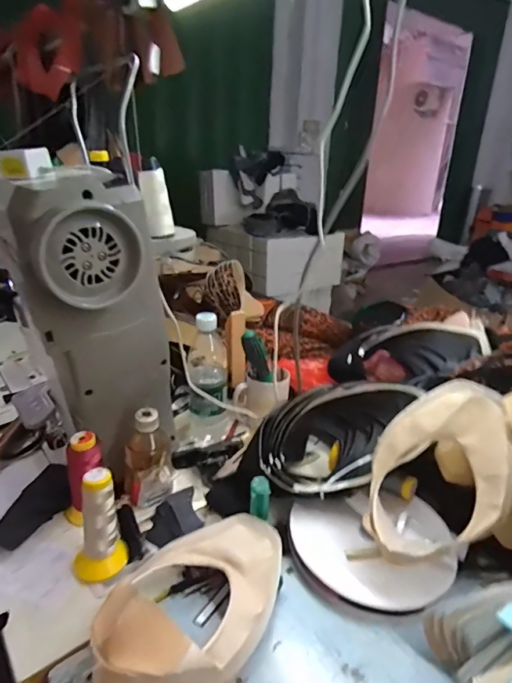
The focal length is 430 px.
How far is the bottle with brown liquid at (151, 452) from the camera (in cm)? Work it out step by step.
Edge pixels: (148, 407), (148, 508)
Actual span ≈ 14.2 cm
Apparent span = 508 - 407 = 101 px
Depth = focal length × actual span / apparent span = 430 × 14.2 / 101 = 60.5 cm
